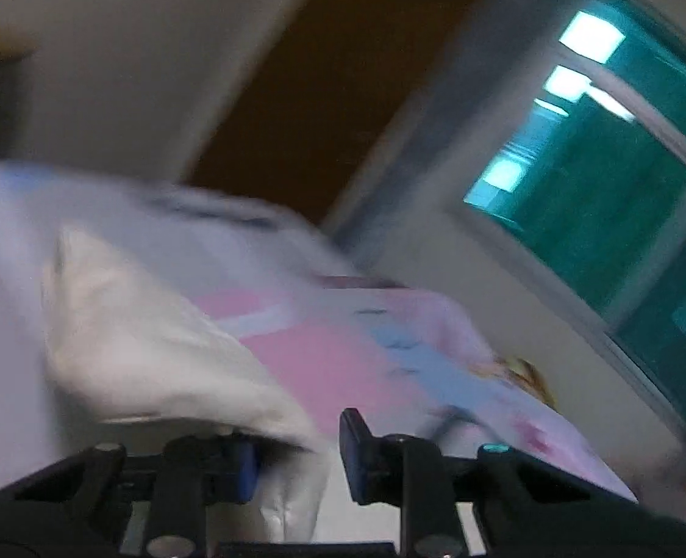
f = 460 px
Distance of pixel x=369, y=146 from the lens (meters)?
1.842 meters.
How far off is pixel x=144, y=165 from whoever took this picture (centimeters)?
209.9 centimeters.
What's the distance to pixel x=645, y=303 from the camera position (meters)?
1.637 meters.
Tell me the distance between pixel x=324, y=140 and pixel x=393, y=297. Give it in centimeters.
100.5 centimeters.
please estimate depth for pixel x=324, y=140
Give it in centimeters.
190.7 centimeters.
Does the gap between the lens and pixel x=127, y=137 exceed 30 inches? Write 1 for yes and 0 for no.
1
